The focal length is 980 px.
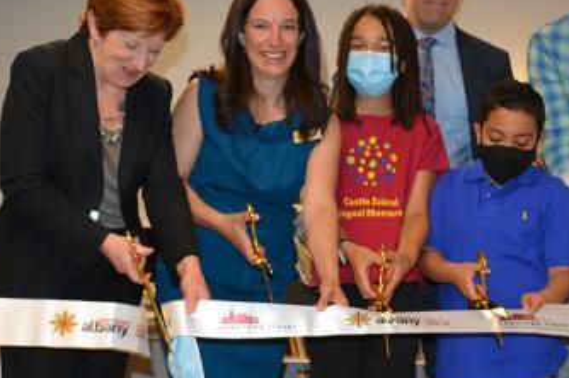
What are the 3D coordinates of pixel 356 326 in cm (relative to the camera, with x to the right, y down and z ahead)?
(19, 36, 253)

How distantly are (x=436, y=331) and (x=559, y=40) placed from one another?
3.47 feet

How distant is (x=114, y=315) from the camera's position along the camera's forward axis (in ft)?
8.01

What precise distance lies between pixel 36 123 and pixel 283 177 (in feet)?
2.15

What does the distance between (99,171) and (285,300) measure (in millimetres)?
627

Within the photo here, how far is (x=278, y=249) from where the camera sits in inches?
107

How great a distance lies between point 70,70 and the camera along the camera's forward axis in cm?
251

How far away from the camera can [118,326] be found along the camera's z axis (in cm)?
245

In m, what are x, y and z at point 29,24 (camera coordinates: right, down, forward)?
(-1.76, -1.13, 7.01)

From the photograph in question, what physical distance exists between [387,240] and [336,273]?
0.26 metres

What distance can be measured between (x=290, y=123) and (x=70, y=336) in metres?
0.82

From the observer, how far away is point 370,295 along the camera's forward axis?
2.59 m

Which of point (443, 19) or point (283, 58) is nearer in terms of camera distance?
point (283, 58)

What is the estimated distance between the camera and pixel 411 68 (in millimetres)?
2782

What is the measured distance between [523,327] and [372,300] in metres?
0.41

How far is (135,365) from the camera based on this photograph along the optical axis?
6.61 m

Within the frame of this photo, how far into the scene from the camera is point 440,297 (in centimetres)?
288

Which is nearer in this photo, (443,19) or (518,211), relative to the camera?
(518,211)

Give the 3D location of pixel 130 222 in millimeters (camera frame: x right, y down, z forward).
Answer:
(-412, 91, 2646)

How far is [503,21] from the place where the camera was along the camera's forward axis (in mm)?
6767

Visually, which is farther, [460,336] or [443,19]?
[443,19]
